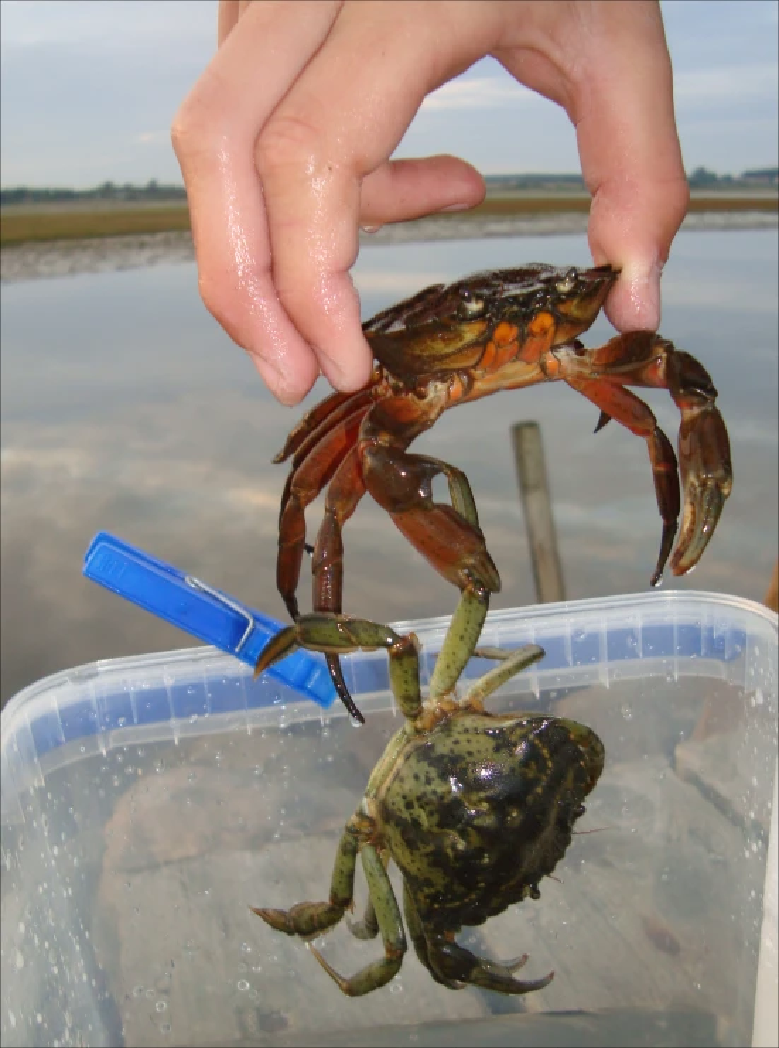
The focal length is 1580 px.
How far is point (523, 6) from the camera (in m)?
0.334
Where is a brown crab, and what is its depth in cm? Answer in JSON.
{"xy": [465, 371], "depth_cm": 35.6}
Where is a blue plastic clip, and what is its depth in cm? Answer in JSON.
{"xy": [200, 611], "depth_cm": 38.1}
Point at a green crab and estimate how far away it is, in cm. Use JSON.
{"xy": [447, 805], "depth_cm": 38.3}
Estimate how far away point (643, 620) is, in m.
0.445
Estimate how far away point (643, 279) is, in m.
0.354
